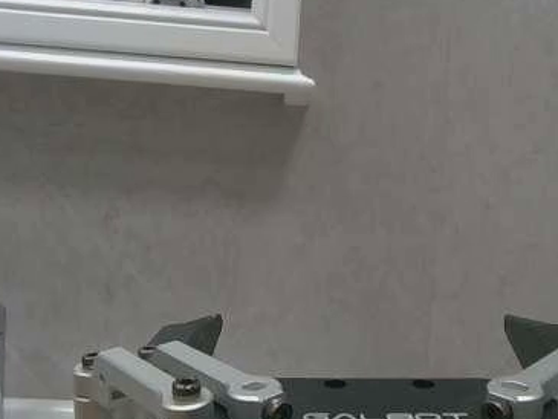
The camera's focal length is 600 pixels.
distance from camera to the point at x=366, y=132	67.3 cm
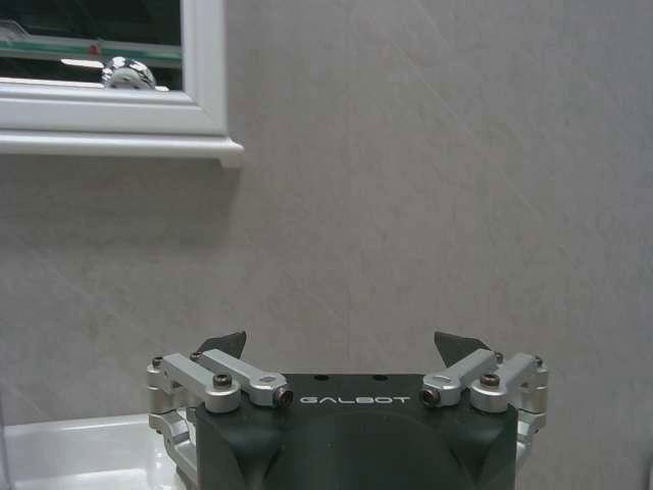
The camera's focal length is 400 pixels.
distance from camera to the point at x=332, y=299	60.3 cm
